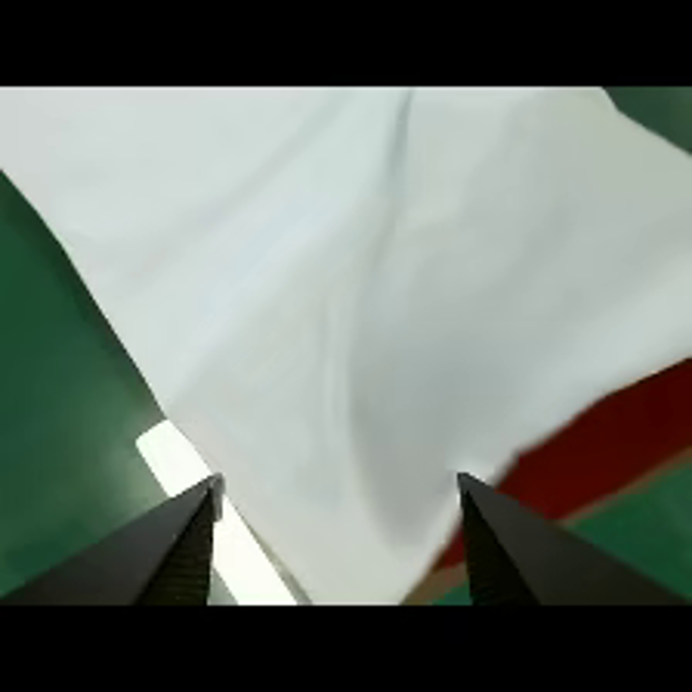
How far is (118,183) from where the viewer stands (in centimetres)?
34.4

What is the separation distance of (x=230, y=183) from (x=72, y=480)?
172 millimetres

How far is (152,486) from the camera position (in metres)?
0.367

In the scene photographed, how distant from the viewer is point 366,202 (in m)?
0.329

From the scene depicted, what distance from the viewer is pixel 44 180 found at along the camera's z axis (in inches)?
13.73

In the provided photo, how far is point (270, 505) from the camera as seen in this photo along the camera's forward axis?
0.356 metres

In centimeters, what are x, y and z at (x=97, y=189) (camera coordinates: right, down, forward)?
(-9.9, -9.5, 34.5)

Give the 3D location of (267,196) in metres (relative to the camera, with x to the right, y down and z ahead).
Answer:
(-0.016, -0.090, 0.337)

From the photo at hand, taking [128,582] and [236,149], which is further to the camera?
[236,149]

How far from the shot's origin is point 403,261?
13.13 inches

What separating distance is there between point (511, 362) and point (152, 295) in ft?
0.573

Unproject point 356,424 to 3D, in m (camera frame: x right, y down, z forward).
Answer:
(0.028, 0.020, 0.348)

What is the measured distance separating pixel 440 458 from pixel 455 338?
58mm

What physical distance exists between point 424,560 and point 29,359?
0.744 ft

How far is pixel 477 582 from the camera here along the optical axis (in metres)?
0.152

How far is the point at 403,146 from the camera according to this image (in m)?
0.327

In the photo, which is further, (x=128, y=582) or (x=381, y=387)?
(x=381, y=387)

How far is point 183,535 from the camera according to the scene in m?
0.138

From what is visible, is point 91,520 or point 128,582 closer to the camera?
point 128,582

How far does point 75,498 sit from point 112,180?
16.4cm

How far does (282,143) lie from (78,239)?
0.361ft
